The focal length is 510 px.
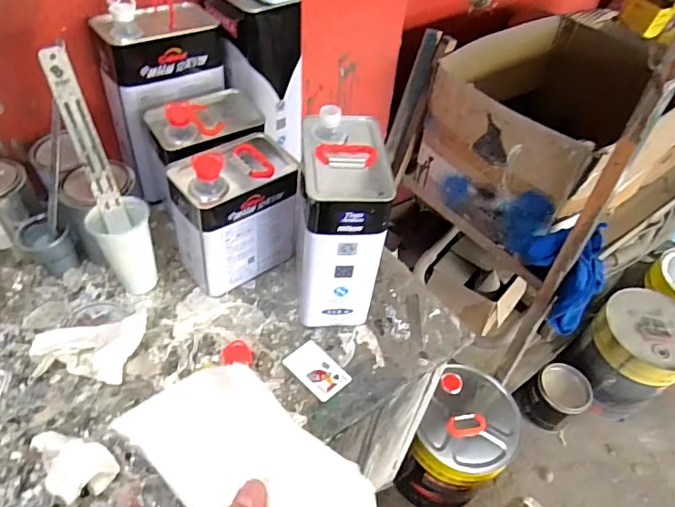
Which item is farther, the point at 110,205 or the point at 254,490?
the point at 110,205

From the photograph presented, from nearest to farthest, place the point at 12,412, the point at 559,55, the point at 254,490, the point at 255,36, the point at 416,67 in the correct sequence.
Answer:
the point at 254,490, the point at 12,412, the point at 255,36, the point at 416,67, the point at 559,55

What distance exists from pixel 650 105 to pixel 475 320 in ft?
2.686

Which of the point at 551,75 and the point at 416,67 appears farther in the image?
the point at 551,75

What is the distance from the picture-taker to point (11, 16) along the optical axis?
0.683 metres

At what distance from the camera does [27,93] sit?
76.1cm

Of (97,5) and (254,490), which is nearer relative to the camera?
(254,490)

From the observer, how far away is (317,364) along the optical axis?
0.720 metres

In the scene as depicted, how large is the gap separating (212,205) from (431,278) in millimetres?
889

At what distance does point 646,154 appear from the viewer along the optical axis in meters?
1.121

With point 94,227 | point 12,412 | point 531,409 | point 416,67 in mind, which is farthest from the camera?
point 531,409

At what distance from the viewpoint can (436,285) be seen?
4.708 ft

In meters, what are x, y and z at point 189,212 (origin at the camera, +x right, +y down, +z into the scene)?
(-0.201, -0.055, 0.686)

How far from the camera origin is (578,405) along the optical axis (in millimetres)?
1448

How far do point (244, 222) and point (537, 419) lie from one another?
1214 millimetres

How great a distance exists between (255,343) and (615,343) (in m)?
1.057

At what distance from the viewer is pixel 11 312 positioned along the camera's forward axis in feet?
2.426

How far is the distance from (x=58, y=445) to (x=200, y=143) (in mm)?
432

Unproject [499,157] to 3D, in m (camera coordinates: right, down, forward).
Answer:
(0.305, -0.181, 0.958)

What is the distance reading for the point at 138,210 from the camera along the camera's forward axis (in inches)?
27.73

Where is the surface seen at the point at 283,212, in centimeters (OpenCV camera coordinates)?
(-8.2, -6.2, 77.1)

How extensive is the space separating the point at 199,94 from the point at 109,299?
0.353 m

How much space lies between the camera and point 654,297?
1.411m
